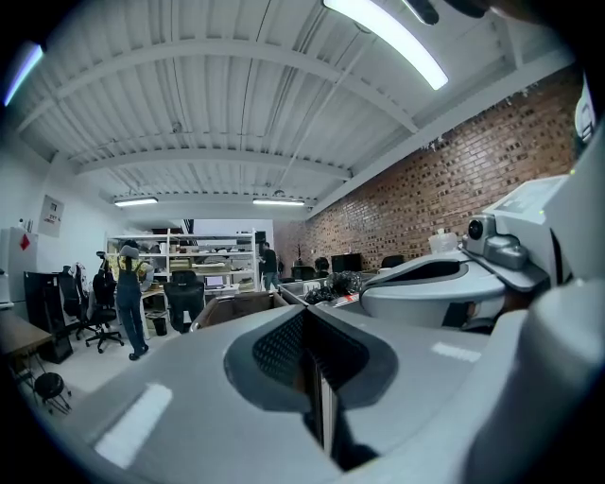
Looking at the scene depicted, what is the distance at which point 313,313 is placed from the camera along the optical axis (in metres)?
0.09

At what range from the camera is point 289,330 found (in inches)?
3.06

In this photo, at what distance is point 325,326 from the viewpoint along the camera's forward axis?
76 mm

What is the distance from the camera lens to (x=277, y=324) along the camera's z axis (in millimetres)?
71

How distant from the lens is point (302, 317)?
9.2cm
